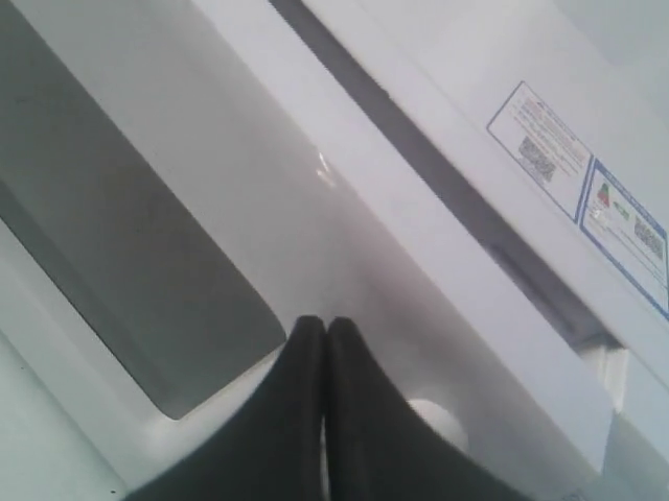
closer to camera (the spot at (511,462) vs the spot at (250,420))	spot at (250,420)
closer to camera (the spot at (325,331) vs the spot at (296,408))	spot at (296,408)
closer to camera (the spot at (376,381) vs the spot at (421,467))	spot at (421,467)
the spot at (310,314) observed depth (centimetres)	12.9
dist the spot at (511,462) to the spot at (296,408) (centimetres)	6.3
